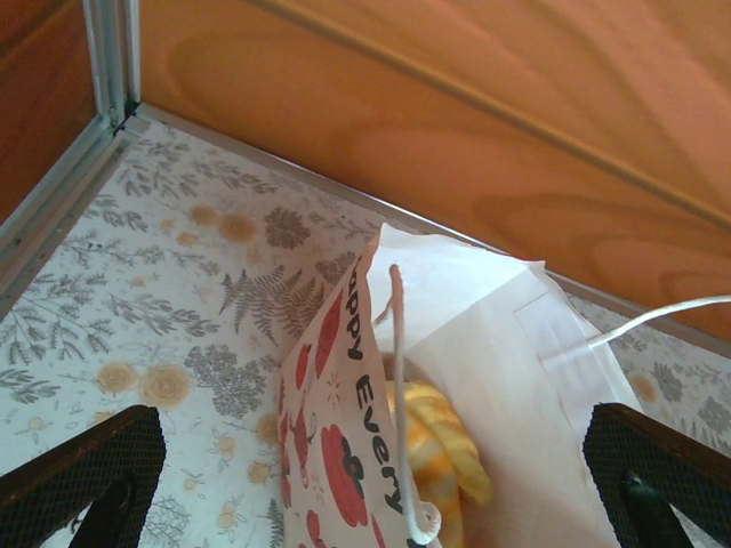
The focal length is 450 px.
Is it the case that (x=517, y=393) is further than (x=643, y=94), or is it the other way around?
(x=643, y=94)

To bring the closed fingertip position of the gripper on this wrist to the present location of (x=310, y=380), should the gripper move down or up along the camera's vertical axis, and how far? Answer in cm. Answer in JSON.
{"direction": "down", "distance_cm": 4.0}

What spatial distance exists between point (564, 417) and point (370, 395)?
15.1 centimetres

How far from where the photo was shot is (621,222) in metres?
0.630

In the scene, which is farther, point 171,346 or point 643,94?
point 643,94

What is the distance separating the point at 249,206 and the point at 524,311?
0.360 meters

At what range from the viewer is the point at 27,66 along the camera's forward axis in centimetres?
40.9

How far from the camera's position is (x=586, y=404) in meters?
0.265

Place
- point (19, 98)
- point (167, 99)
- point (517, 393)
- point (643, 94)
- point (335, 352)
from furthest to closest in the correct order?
point (167, 99) → point (643, 94) → point (19, 98) → point (517, 393) → point (335, 352)

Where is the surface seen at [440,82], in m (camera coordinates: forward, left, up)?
(0.508, -0.085, 0.218)

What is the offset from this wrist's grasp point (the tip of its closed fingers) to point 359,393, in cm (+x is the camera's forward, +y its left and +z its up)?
(11.6, 0.5, -2.4)

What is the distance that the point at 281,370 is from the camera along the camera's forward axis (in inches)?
16.91

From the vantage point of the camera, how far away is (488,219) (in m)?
0.662

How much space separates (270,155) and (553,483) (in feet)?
1.664

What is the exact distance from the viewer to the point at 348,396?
0.222 m

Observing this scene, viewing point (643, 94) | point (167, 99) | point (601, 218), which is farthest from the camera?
point (601, 218)

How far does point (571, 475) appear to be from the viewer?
26.7cm

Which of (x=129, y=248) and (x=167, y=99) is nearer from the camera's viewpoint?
(x=129, y=248)

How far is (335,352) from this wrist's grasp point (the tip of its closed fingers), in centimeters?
15.6

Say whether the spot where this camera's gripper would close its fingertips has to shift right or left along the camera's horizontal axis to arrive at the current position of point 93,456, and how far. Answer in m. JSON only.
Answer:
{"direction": "left", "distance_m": 0.047}

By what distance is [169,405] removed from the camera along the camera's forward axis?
1.303 ft

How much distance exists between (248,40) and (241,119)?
0.110m

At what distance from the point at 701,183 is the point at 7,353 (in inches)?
30.45

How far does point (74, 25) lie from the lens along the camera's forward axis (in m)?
0.457

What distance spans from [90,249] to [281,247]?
19.6cm

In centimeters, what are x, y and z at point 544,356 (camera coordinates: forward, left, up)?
(29.8, -12.0, -5.6)

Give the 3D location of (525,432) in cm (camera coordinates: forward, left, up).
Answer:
(31.4, -11.3, -11.3)
